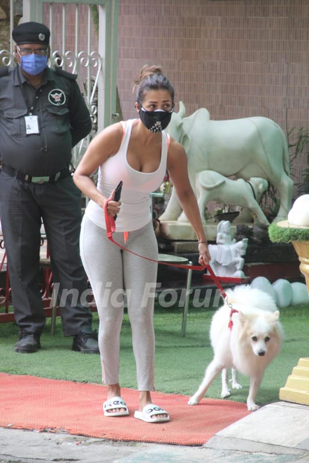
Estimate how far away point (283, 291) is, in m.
14.156
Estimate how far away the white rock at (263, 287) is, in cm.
1397.7
